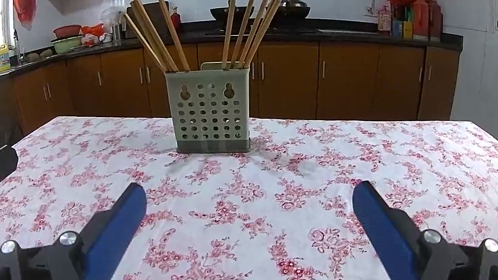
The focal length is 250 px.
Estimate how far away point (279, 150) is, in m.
0.417
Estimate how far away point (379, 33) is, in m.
1.721
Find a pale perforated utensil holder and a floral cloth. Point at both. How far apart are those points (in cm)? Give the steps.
Pale perforated utensil holder: at (209, 101), depth ≈ 37.9 cm
Floral cloth: at (250, 266), depth ≈ 20.5 cm
Offset across the image ≈ 17.5 cm
Depth offset = 37.9 − 20.5 = 17.4 cm
Total distance = √(offset across the image² + depth offset²) = √(17.5² + 17.4²) = 24.7 cm
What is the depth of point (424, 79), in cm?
141.4
